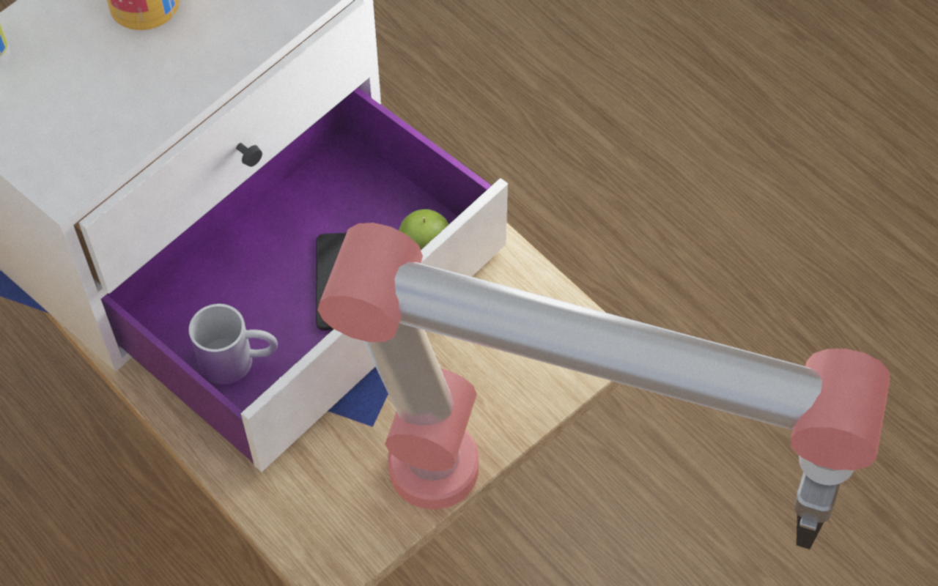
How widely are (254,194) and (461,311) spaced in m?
0.626

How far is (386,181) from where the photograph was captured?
7.325ft

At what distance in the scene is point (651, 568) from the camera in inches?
103.11

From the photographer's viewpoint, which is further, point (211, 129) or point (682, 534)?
point (682, 534)

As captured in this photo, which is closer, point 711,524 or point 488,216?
point 488,216

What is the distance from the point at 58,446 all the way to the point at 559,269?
901 mm

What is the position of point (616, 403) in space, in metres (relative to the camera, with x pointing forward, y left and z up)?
(2.774, -0.246, -0.184)

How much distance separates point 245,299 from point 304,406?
0.699 feet

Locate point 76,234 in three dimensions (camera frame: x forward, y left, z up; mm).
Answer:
(1893, 446, 67)

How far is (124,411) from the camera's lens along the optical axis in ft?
9.090

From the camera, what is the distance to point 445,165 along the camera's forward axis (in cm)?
212.9

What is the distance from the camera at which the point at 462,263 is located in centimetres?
210.2

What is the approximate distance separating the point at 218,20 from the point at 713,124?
1.335m

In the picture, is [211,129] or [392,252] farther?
[211,129]

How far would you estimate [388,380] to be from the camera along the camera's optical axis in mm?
1796

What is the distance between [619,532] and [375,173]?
773 millimetres

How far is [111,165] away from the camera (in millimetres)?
1865

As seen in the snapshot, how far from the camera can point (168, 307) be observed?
2130 millimetres

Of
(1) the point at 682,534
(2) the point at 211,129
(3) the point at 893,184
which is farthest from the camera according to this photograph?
(3) the point at 893,184

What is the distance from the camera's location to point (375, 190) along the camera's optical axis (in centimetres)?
222.5

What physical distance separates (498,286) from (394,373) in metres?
0.178

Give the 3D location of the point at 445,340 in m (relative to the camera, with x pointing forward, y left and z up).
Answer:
(2.123, 0.029, -0.060)

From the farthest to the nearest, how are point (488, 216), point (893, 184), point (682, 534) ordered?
point (893, 184)
point (682, 534)
point (488, 216)
